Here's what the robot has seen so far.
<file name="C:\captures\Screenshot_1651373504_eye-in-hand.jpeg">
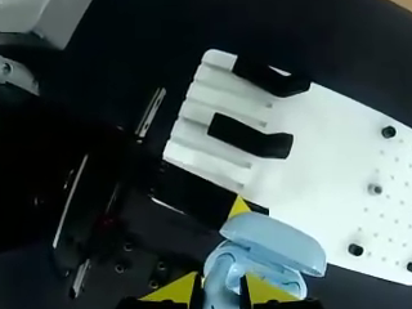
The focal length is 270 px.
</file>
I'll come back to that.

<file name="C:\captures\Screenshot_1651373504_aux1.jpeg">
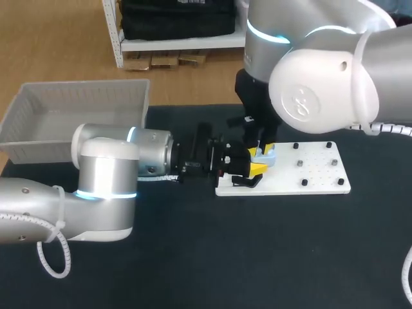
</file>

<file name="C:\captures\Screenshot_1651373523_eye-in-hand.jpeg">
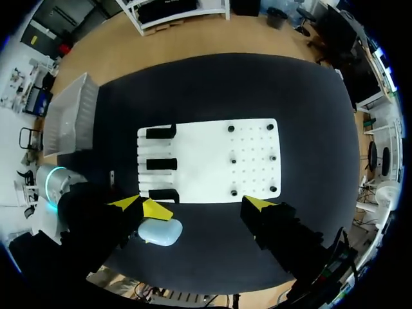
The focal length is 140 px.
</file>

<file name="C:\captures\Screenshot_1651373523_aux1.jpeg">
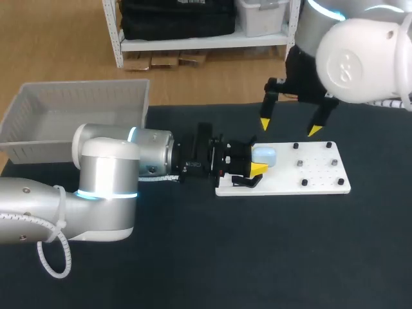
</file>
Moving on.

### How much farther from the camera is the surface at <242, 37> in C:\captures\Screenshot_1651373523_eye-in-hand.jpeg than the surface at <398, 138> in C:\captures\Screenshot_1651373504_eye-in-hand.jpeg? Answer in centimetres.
81.3 centimeters

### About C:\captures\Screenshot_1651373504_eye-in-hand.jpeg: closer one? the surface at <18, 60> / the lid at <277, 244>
the lid at <277, 244>

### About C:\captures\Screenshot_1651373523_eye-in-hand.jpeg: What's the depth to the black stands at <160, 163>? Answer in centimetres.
24.5 centimeters

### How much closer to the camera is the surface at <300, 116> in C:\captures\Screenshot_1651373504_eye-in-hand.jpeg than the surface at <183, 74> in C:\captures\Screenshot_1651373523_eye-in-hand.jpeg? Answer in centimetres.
4.1 centimeters

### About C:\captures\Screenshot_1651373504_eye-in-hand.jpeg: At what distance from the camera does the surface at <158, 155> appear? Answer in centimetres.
25.2 centimeters

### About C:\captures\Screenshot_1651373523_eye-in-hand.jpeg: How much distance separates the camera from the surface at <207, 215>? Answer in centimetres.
25.4 centimeters

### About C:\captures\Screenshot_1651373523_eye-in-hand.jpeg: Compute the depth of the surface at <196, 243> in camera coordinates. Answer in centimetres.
25.3 centimeters

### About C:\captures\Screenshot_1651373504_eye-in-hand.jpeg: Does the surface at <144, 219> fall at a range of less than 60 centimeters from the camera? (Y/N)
Y

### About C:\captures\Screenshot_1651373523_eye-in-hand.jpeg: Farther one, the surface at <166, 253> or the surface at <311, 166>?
the surface at <166, 253>

